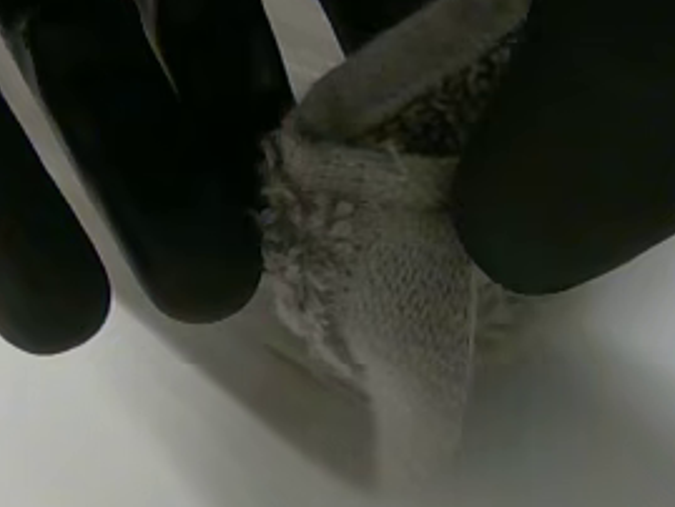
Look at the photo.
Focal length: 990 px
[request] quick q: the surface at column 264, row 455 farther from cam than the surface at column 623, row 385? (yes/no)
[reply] yes
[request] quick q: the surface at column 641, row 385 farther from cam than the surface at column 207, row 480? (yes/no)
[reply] no
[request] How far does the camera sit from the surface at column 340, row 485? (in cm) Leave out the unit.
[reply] 20.5
